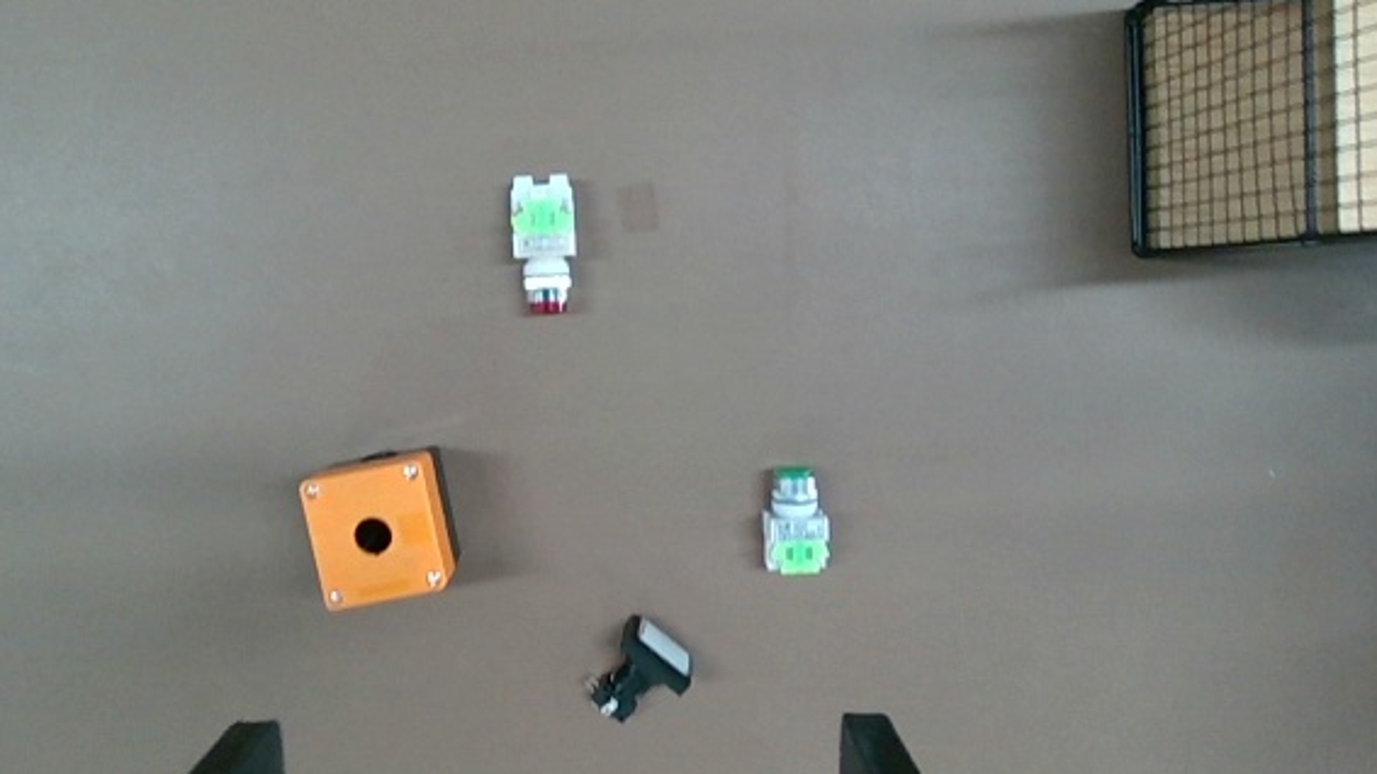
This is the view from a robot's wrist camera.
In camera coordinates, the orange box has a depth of 21.4 in.
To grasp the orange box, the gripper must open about 3.2 in.
